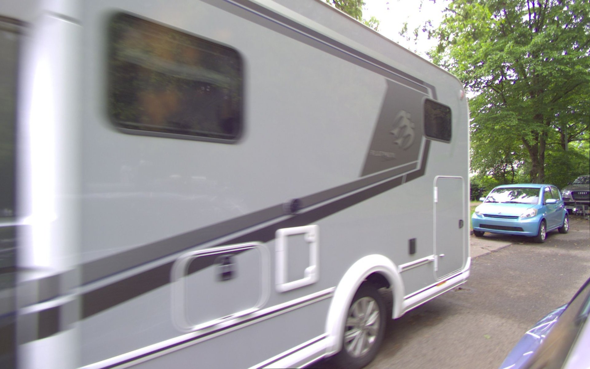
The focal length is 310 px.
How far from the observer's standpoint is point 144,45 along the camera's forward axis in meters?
1.36

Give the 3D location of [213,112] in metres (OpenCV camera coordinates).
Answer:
(-0.43, -0.37, 1.71)

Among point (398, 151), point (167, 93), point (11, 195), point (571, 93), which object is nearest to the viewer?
point (11, 195)

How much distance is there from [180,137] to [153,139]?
0.12 meters

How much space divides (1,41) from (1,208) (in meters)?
0.65

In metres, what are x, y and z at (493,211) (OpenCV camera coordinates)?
(5.65, 0.82, 8.50)

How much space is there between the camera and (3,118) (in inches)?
46.2

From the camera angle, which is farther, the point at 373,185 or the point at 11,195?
the point at 373,185

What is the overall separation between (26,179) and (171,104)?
73cm

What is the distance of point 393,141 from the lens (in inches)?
109

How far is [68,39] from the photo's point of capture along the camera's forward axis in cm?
119

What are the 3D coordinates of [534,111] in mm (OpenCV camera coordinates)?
(11466, -3165, 14352)

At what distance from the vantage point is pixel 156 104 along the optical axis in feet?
5.10

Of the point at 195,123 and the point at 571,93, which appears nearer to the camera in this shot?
the point at 195,123

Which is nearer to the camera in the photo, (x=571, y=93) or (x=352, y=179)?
(x=352, y=179)

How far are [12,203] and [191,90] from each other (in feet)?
3.16

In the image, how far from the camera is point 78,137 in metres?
1.26

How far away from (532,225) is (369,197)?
772 centimetres

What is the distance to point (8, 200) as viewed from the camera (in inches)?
46.6

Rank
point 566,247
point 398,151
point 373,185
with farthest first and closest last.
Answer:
point 566,247
point 398,151
point 373,185

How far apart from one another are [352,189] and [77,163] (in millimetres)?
1685

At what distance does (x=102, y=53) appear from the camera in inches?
51.7

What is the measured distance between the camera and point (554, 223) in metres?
8.25
